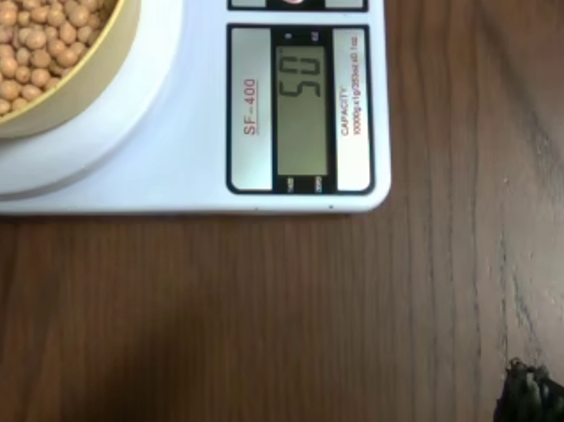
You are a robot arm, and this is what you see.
For this image, is the camera closer to point (34,37) or not, when compared with point (503,373)? Yes
Tell me if the white scale near (190,133) is beyond 50 centimeters from the camera. No
Give me the depth of point (393,279). Measure in cm. Leave out the unit. 22.1
In this picture, how far from the camera is point (290,212) (cm)? Leave out the unit. 21.6
What's the distance to point (213,159) from the camera position (cm)? Leave out the unit. 21.2
Straight-line distance, point (365,272) to the white scale near (190,133) (cm)? Leave out the unit. 8.5
What distance is point (365,272) from the camera at (cm)? Leave out the unit. 22.2
Point (213,159) is how far from point (34,37) (cm)? Leave out the unit. 7.4
